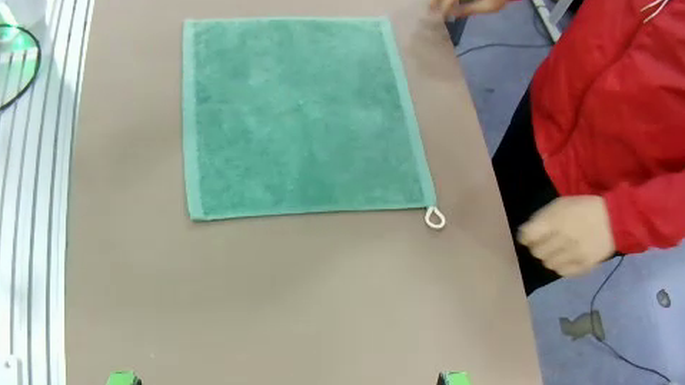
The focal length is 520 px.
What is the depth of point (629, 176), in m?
0.613
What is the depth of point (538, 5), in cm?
207.7
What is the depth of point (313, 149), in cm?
70.1
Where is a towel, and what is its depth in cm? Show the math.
Pixel: (298, 109)
Edges: (181, 121), (413, 109)
Size in pixels = √((413 − 181)² + (121 − 109)²) = 232 px
Real size ≈ 34.0 cm
Distance = focal length × real size / size in pixels = 520 × 34.0 / 232 = 76.2 cm
